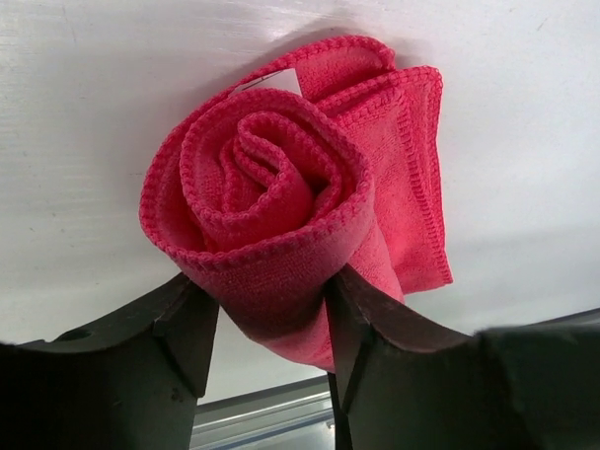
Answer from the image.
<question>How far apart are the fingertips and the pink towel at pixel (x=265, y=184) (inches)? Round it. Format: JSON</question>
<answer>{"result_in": 2}</answer>
